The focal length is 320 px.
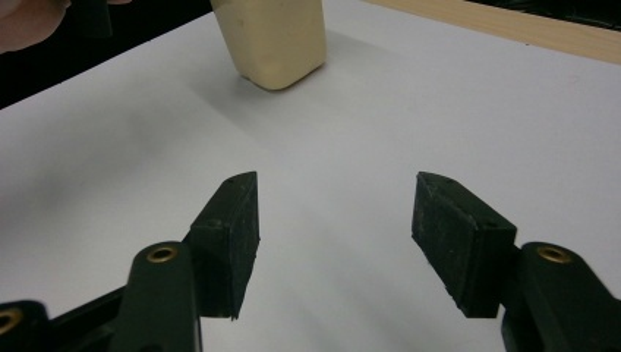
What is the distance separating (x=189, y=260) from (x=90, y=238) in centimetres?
21.9

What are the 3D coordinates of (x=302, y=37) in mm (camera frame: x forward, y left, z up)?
(289, 6, 127)

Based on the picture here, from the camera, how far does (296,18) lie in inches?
10.76

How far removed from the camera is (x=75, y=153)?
30.7 cm

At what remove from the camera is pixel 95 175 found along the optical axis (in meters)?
0.281

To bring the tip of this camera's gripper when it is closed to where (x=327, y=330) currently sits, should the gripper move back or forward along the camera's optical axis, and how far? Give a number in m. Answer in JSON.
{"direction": "forward", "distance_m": 0.054}

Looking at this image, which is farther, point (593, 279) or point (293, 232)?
point (293, 232)

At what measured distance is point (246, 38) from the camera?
0.890 feet

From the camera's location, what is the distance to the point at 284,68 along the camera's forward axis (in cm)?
29.3

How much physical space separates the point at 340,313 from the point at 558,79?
0.847 ft

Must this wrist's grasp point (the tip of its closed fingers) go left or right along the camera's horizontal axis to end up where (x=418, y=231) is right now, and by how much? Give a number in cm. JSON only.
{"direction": "right", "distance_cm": 2.6}

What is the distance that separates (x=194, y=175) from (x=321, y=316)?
154 mm

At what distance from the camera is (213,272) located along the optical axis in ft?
0.240

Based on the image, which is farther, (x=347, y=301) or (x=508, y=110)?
(x=508, y=110)

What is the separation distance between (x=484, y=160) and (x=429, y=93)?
0.281 ft

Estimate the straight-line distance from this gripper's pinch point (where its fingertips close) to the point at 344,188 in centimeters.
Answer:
11.4

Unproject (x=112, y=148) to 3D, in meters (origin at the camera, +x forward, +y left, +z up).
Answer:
(0.302, 0.189, 0.027)

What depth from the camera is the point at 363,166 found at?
236 mm

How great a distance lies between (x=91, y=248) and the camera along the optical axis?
228 millimetres

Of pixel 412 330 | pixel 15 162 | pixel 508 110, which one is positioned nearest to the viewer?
pixel 412 330

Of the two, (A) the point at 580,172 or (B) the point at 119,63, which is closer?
(A) the point at 580,172

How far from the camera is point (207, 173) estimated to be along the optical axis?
0.847 ft

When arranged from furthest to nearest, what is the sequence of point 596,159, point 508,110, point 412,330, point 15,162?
point 15,162
point 508,110
point 596,159
point 412,330

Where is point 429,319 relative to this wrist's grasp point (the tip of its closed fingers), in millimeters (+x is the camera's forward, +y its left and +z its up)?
(50, -53, -64)

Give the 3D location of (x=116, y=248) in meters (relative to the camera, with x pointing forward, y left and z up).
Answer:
(0.224, 0.137, -0.051)

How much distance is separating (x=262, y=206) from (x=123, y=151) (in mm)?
162

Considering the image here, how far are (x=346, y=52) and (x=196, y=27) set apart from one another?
0.246 m
